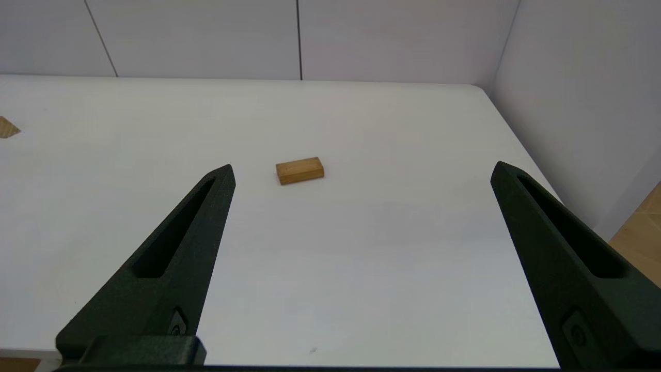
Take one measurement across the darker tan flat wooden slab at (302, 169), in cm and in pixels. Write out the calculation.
True size ≈ 6.2 cm
Edges: (277, 175), (322, 166)
Apparent size = √((322 - 277)² + (175 - 166)²) = 46 px
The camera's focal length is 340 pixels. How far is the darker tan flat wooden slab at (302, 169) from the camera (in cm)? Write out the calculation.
Depth = focal length × true size / apparent size = 340 × 6.2 / 46 = 45.8 cm
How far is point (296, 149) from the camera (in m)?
0.51
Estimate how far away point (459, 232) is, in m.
0.39
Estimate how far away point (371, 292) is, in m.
0.33
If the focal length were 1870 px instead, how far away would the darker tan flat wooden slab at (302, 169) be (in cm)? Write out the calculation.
Depth = focal length × true size / apparent size = 1870 × 6.2 / 46 = 252.0 cm
